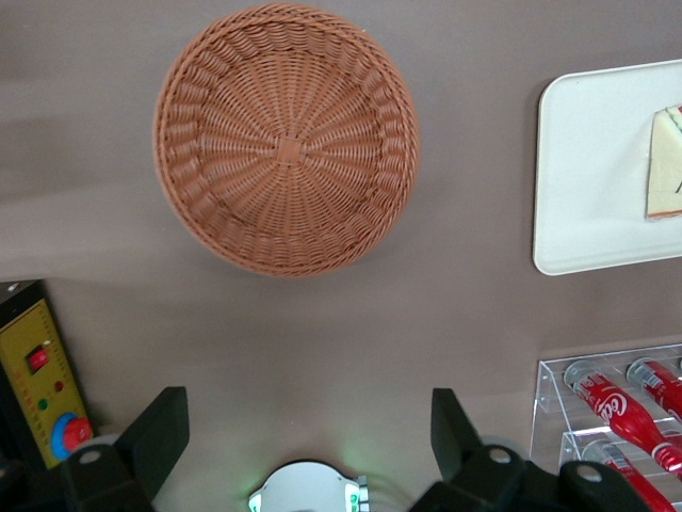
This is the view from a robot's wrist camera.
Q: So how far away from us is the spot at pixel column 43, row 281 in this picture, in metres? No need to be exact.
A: Approx. 0.54 metres
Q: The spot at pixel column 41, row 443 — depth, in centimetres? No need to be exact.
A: Approx. 51 centimetres
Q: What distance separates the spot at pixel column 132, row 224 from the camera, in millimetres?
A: Approx. 528 millimetres
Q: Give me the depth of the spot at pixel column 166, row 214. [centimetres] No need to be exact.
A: Approx. 53 centimetres
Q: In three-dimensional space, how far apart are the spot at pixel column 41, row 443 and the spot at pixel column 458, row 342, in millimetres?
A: Approx. 571 millimetres
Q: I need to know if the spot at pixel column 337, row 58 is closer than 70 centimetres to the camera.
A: Yes
